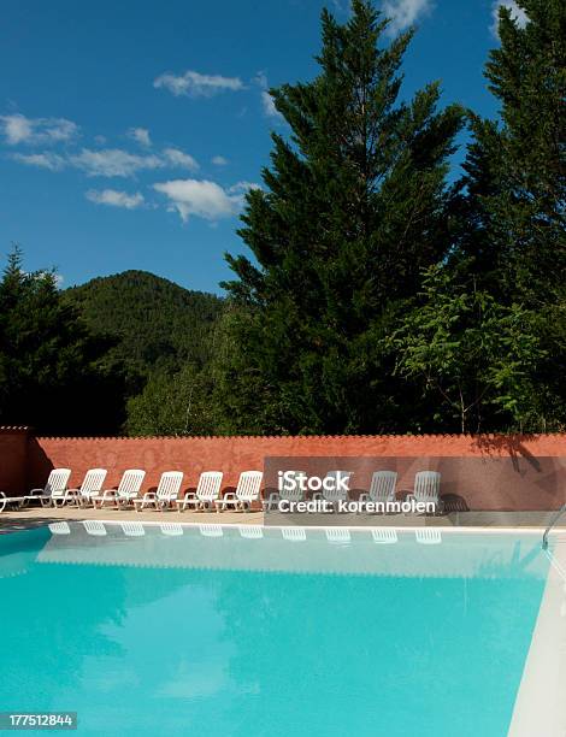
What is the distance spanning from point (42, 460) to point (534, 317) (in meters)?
14.6

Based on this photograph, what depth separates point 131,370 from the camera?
134ft

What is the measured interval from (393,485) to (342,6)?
17241 millimetres

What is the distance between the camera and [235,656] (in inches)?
285

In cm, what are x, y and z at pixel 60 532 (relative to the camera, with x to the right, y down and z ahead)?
(-477, 353, 1461)

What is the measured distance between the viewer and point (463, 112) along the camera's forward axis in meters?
22.7

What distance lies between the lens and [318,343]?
71.3 feet

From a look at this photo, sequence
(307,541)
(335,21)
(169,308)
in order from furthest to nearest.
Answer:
(169,308) > (335,21) > (307,541)

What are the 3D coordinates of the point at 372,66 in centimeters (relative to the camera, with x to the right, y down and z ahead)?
(308, -1037, 2341)

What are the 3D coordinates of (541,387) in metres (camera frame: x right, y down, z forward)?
(7.72, 0.56, 20.36)

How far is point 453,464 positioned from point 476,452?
1.97 feet

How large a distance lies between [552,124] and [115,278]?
1883 inches

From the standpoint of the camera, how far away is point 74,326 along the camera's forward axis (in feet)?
103

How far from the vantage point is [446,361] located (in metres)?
17.3

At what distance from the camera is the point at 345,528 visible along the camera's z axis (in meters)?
14.7

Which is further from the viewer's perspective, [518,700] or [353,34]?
[353,34]

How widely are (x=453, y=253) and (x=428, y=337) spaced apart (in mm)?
4517

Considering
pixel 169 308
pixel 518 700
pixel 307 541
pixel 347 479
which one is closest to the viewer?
pixel 518 700

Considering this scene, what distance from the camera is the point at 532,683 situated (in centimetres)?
607

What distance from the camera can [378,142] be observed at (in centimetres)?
2325

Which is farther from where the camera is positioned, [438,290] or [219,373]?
[219,373]

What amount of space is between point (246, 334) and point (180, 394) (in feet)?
56.3

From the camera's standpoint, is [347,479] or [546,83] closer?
[347,479]
